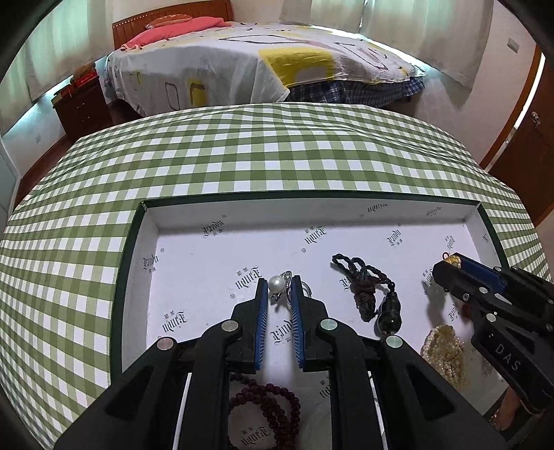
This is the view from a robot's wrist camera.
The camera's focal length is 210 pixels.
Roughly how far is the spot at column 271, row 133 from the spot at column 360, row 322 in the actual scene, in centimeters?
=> 21.5 centimeters
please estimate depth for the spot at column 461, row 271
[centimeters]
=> Roughly 10.4 centimeters.
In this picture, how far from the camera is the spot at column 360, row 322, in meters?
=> Somewhere near 0.127 meters.
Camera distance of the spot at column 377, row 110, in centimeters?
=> The camera is 33.2 centimeters from the spot at column 377, row 110.
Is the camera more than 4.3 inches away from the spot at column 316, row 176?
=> Yes
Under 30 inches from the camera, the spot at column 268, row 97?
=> Yes
